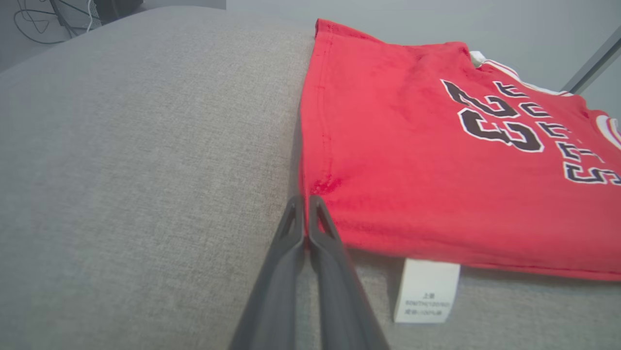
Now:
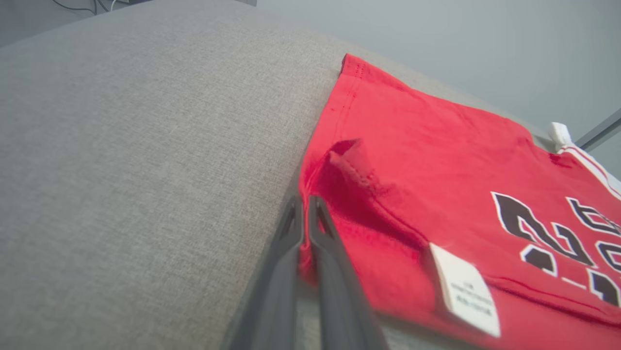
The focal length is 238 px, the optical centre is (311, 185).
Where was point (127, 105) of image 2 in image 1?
[114, 106]
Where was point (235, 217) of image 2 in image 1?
[224, 184]
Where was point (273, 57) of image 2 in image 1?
[244, 49]
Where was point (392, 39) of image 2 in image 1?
[363, 22]
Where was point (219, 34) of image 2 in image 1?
[191, 36]
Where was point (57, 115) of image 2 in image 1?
[53, 123]
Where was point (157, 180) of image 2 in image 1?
[150, 163]
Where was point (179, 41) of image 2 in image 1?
[154, 47]
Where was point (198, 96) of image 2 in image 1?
[178, 90]
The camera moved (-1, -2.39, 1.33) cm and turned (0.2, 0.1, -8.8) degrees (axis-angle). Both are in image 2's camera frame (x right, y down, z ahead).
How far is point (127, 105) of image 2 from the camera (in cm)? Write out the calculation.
Same point in image 1: (114, 106)
Lens distortion: too large to triangulate
Depth ~ 14.7 cm
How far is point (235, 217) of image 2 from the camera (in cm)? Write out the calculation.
Same point in image 1: (224, 184)
Lens distortion: small
Without the rotation = (224, 184) rotated by (-0.2, -0.1, 8.8) degrees = (225, 171)
Disparity in y = 171 - 217 = -46 px
Pixels from centre = 171 - 185 = -14 px
Depth = (focal length * move down - pixels from centre * move ahead) / disparity = (238 * (-2.39) - (-14) * 1.33) / (-46) = (-568.82 - (-18.62)) / (-46) = -550.2 / (-46) = 12.0 cm
